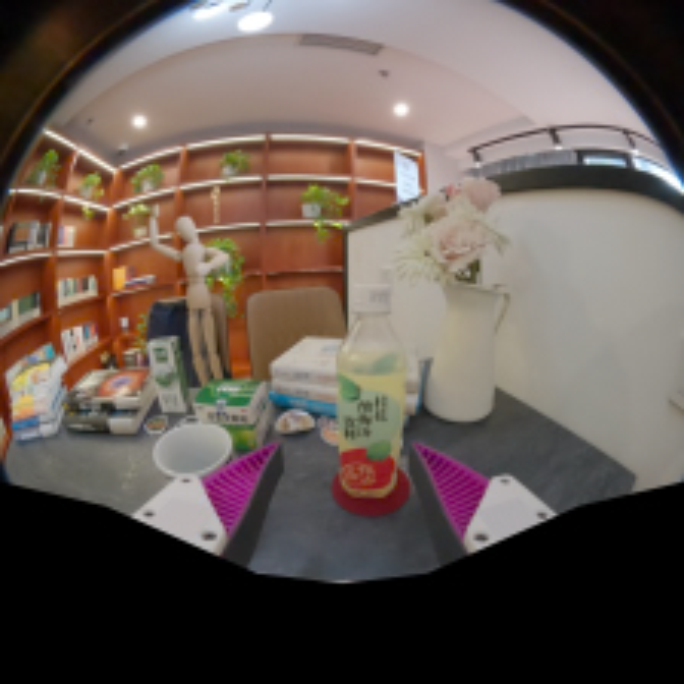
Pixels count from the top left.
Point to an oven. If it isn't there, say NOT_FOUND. NOT_FOUND
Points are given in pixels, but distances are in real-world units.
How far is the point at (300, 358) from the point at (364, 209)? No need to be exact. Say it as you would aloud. ninety-two inches
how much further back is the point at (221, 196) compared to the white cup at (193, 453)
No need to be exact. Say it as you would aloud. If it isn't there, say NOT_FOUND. sixty-nine inches
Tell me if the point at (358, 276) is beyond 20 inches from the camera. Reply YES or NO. YES
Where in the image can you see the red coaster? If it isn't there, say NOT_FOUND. (371, 505)
